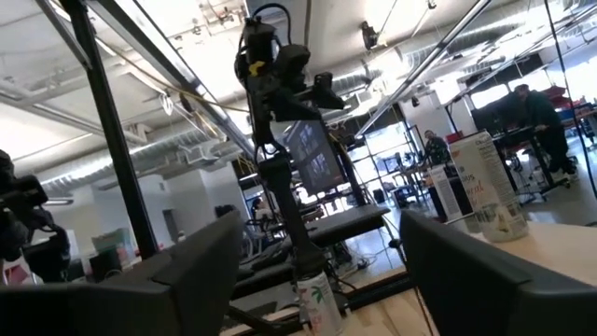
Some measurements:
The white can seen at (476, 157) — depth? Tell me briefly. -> The depth is 42.8 centimetres.
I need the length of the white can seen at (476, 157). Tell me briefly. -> I'd say 15.5 centimetres.
